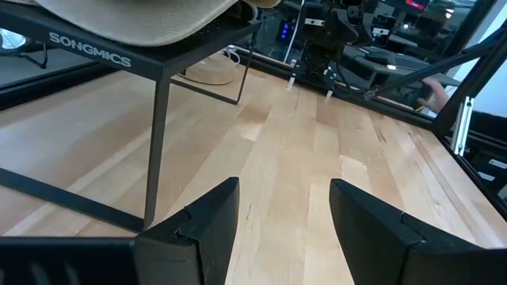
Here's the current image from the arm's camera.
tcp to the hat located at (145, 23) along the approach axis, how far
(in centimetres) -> 7
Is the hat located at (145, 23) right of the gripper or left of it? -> left
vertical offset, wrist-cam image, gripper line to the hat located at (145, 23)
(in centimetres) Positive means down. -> -7
